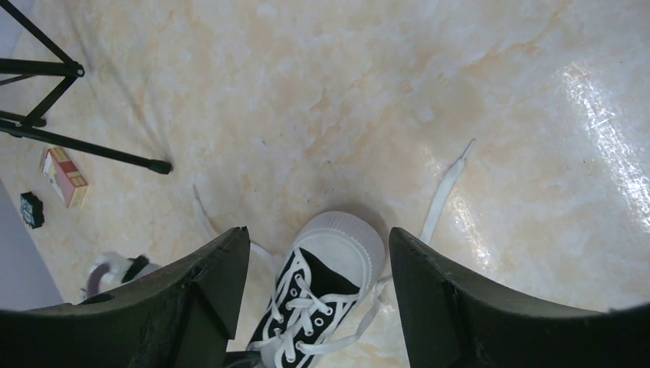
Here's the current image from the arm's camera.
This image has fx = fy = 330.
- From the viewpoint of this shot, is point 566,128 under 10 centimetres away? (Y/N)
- N
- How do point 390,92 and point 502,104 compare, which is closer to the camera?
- point 502,104
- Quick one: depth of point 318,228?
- 32.1 centimetres
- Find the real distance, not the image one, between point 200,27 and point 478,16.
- 29.4 centimetres
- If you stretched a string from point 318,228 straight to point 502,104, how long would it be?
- 18.9 centimetres
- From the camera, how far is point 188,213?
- 46.7 centimetres
